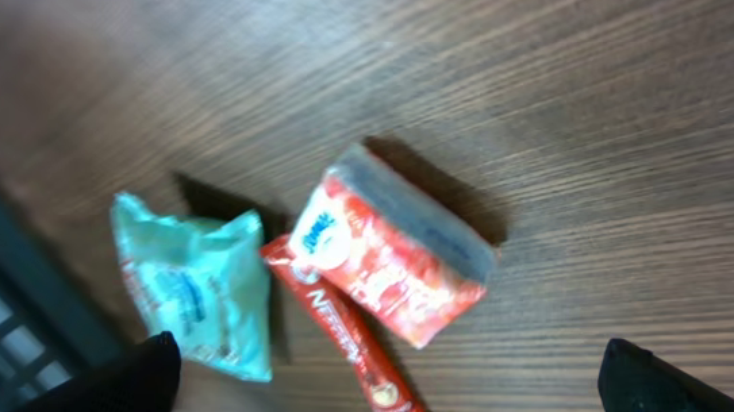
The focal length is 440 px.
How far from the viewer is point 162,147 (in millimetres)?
239

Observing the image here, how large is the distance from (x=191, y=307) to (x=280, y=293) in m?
0.048

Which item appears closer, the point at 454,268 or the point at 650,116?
the point at 650,116

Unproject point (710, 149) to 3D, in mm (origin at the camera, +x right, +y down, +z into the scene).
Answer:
(103, -17, 125)

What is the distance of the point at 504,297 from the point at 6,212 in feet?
1.283

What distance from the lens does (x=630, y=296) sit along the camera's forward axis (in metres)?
0.160

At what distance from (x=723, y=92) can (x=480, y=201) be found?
8.3 cm

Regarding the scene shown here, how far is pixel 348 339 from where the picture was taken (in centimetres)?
22.6

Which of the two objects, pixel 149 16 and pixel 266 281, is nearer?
pixel 149 16

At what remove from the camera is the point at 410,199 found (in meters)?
0.165

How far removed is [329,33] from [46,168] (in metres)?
0.250

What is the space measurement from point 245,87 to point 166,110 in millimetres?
56

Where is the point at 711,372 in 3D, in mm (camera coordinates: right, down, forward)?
(132, 64, 161)

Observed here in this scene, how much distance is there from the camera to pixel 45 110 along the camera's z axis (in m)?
0.271

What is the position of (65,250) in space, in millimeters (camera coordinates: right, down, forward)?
(-236, 35, 355)

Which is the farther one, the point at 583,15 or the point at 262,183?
the point at 262,183

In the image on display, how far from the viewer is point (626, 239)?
0.494 feet

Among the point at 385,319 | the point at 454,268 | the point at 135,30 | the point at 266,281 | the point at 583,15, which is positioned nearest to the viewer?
the point at 583,15

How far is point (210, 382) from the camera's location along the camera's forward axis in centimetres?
36.1

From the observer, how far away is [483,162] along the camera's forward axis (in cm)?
16.1

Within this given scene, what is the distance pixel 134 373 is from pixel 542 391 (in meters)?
0.185

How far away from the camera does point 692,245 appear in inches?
5.55

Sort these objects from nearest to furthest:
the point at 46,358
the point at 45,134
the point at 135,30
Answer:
the point at 135,30, the point at 45,134, the point at 46,358
